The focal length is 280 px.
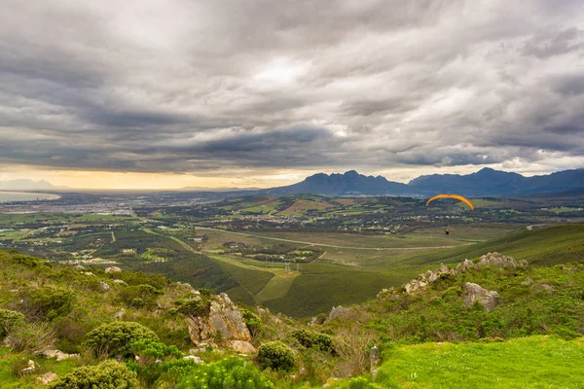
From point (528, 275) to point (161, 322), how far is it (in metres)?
77.6

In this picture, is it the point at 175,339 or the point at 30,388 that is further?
the point at 175,339

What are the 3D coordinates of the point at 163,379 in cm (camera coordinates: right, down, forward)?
(-815, 1171, 1750)

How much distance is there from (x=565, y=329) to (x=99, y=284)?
62972mm

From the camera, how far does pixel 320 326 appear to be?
58.2 metres

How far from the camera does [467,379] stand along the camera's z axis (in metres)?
19.4

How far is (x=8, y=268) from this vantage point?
1652 inches

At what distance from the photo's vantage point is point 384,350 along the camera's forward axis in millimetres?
26078

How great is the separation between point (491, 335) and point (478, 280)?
127 ft

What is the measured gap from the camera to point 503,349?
25375 millimetres

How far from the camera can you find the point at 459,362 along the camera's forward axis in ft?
74.3

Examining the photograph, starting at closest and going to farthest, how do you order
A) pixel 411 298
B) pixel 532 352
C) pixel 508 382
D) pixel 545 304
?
pixel 508 382, pixel 532 352, pixel 545 304, pixel 411 298

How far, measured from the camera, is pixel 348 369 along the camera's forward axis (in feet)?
81.7

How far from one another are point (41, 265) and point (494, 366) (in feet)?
215

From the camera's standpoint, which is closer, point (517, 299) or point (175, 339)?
point (175, 339)

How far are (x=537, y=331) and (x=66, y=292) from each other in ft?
177

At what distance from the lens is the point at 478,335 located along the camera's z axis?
37.3m

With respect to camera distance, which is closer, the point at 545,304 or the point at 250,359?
the point at 250,359

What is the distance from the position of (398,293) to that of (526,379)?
189ft

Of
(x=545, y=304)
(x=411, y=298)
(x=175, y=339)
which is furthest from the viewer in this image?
(x=411, y=298)

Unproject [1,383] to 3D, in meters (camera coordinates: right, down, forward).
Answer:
(-16.11, 10.50, 15.36)

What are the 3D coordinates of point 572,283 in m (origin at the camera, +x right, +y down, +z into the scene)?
(49.57, 15.72, 48.91)

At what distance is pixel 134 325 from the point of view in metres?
23.7
